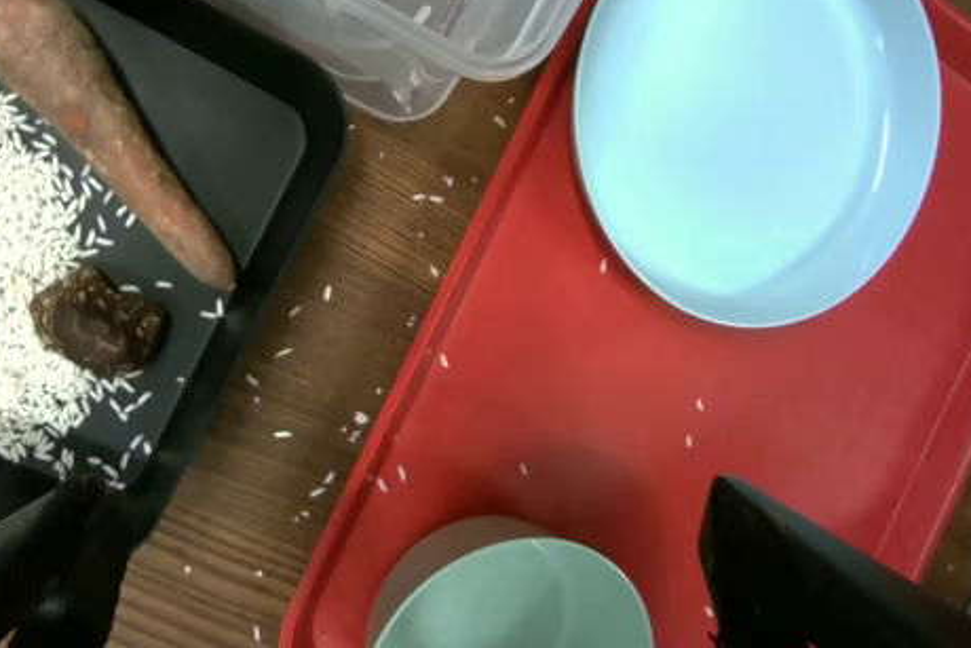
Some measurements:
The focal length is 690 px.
* **the black tray at x=277, y=100 fingertip range:** 7.9 inches
